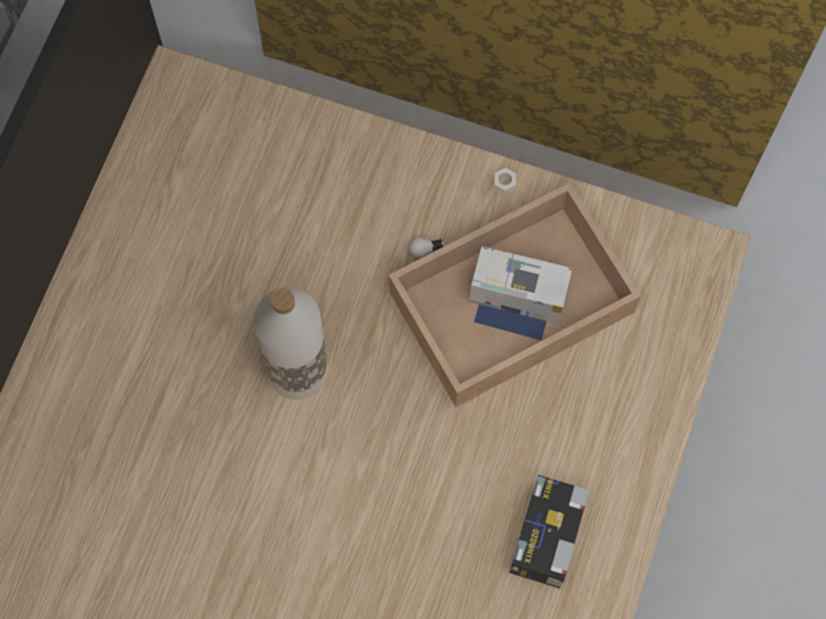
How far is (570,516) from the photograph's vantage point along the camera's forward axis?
7.460ft

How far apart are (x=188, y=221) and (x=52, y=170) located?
0.827ft

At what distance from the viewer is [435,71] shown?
10.296 feet

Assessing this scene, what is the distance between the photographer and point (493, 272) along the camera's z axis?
2377 mm

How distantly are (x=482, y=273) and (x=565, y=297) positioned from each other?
14.7 cm

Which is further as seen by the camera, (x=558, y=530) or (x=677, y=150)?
(x=677, y=150)

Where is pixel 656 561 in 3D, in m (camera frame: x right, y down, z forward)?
(0.438, 0.455, 3.003)

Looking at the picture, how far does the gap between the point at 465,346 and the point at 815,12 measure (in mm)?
741

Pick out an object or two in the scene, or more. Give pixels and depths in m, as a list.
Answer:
- box (549,531): 2.267 m

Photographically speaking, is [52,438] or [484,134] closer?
[52,438]

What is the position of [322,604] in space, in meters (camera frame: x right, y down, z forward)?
(-0.125, 0.408, 2.299)

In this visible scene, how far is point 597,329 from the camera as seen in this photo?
7.922 ft

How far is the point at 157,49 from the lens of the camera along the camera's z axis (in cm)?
257.8

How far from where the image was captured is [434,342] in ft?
7.694

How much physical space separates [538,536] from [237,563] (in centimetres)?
42.0

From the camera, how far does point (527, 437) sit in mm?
2378

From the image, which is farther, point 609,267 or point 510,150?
point 510,150

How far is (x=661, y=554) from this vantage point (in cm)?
300.7
